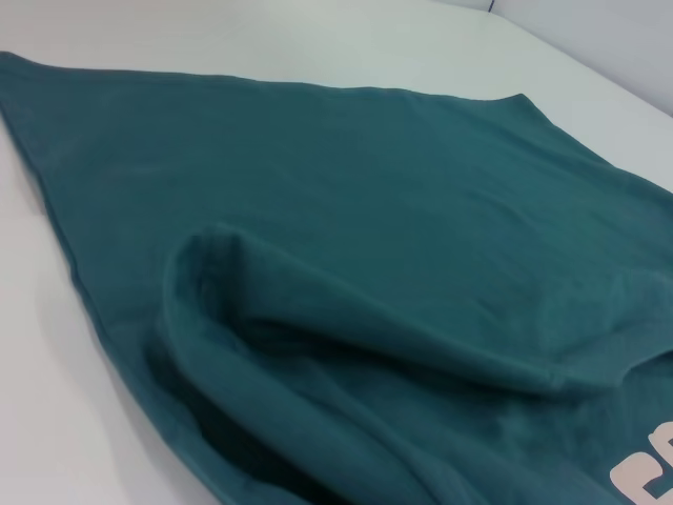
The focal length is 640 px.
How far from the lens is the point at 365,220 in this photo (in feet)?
1.335

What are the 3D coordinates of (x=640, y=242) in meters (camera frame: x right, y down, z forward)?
(0.234, -0.011, 0.486)

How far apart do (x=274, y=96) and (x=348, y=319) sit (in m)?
0.294

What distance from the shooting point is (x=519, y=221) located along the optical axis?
0.470 meters

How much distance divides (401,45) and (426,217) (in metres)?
0.423

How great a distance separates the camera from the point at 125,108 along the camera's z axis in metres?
0.437

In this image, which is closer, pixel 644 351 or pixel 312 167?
pixel 644 351

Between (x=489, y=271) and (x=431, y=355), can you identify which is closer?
(x=431, y=355)

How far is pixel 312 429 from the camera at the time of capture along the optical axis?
25.0 centimetres

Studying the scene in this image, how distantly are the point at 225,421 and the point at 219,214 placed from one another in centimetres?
14.9

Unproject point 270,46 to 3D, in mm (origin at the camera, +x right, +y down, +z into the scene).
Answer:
(-58, -209, 640)

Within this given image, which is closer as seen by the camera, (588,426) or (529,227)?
(588,426)

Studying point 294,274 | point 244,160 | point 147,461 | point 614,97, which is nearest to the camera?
point 147,461

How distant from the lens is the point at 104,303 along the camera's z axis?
0.915 ft

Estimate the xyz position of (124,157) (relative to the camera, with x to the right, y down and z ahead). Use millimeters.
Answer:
(-122, -60, 385)

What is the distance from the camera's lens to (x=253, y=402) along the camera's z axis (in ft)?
0.824

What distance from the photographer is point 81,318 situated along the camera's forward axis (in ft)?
0.894

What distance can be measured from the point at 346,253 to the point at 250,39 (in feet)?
1.170

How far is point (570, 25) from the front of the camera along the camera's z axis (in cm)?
103.1

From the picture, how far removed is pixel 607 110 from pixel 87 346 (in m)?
0.752

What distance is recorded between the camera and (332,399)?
26.9cm

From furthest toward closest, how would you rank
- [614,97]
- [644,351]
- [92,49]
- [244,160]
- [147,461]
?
[614,97]
[92,49]
[244,160]
[644,351]
[147,461]

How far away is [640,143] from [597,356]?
48.0 centimetres
